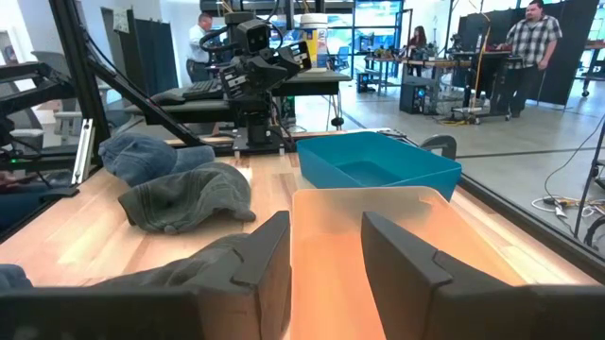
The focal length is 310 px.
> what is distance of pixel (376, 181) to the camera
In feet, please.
1.9
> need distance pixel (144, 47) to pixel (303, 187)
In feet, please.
12.2
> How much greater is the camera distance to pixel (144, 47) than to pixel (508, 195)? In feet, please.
3.9
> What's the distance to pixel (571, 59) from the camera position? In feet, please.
13.6
